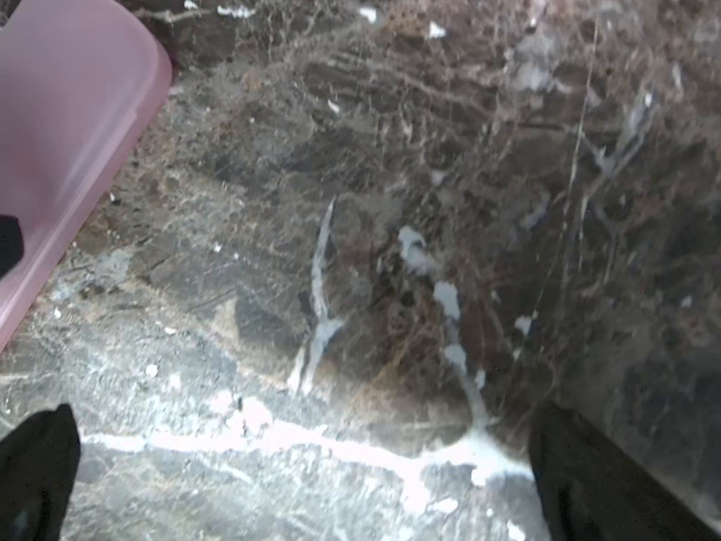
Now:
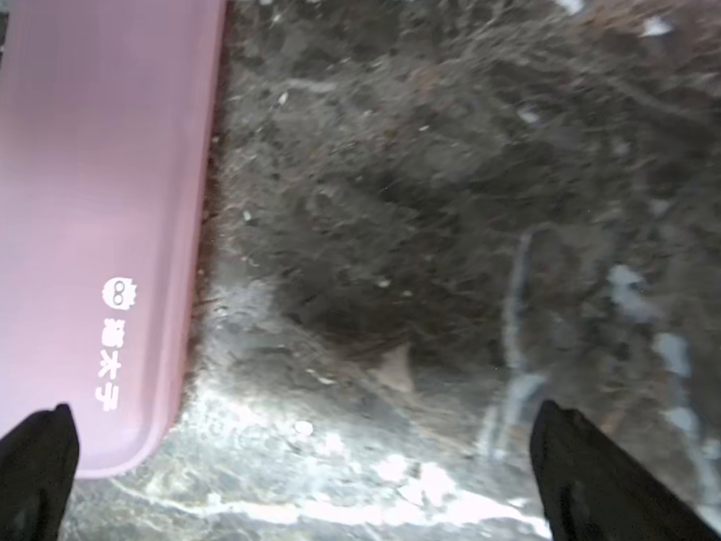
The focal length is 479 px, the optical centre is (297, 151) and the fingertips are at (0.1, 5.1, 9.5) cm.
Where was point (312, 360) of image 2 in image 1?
[159, 314]
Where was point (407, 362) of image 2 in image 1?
[234, 313]
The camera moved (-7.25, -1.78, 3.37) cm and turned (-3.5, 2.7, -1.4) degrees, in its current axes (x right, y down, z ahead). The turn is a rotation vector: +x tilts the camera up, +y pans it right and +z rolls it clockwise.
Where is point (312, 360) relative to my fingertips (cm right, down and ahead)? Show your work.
In image 1: (159, 314)
Lens distortion: small
With the camera's turn undone = (159, 314) rotated by (3.5, -2.7, 1.4) degrees = (133, 280)
Disparity in x = 133 - 312 = -179 px
Pixels from centre = 133 - 297 = -164 px
Depth = (focal length * move right - pixels from centre * move ahead) / disparity = (479 * (-7.25) - (-164) * 3.37) / (-179) = (-3472.75 - (-552.68)) / (-179) = -2920.07 / (-179) = 16.3 cm
Right of the camera: about 0.5 cm
Down from the camera: about 6.6 cm
Offset = (right, down, depth) - fingertips = (0.5, 6.6, 16.3) - (0.1, 5.1, 9.5) = (0.4, 1.5, 6.8) cm
Between the fingers? no
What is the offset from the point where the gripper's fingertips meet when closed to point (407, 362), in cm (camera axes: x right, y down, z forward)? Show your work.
In image 1: (234, 313)
Lens distortion: small
With the camera's turn undone = (234, 313) rotated by (3.5, -2.7, 1.4) degrees = (209, 280)
Disparity in x = 209 - 407 = -198 px
Pixels from centre = 209 - 297 = -88 px
Depth = (focal length * move right - pixels from centre * move ahead) / disparity = (479 * (-7.25) - (-88) * 3.37) / (-198) = (-3472.75 - (-296.56)) / (-198) = -3176.19 / (-198) = 16.0 cm
Right of the camera: about 3.7 cm
Down from the camera: about 6.6 cm
Offset = (right, down, depth) - fingertips = (3.7, 6.6, 16.0) - (0.1, 5.1, 9.5) = (3.6, 1.5, 6.5) cm
Between the fingers? no
